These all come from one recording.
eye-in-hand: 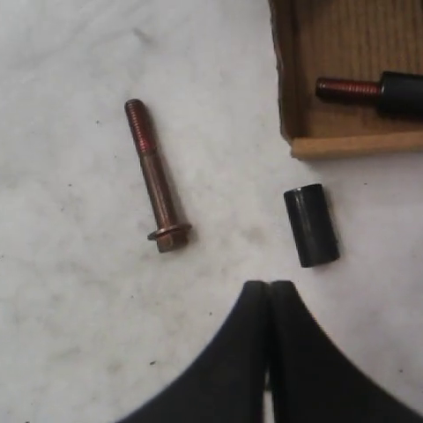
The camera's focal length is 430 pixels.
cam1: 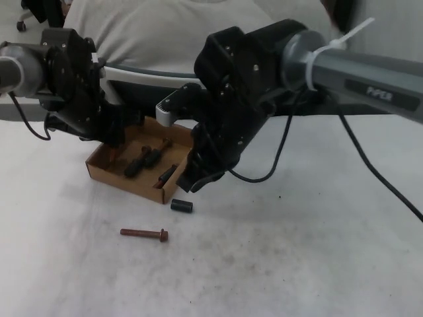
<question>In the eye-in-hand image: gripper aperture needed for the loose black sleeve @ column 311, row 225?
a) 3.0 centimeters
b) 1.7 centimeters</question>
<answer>b</answer>
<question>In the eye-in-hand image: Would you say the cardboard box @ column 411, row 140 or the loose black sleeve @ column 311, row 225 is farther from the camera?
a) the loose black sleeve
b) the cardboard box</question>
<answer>a</answer>
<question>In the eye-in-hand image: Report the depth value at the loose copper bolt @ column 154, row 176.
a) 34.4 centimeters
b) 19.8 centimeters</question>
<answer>b</answer>
